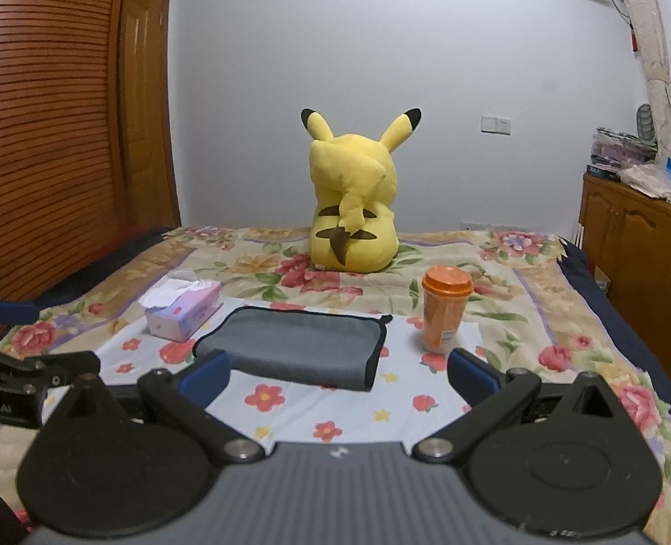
Looking through the camera, the surface at (286,45) is about 1.53 metres away.
Measured point to point, the surface at (563,320) and the surface at (113,406) are 0.79 metres apart.
The depth at the surface at (530,184) is 1.58 metres.
The depth at the surface at (605,347) is 0.49 metres.
The depth at the surface at (113,406) is 0.06 metres.
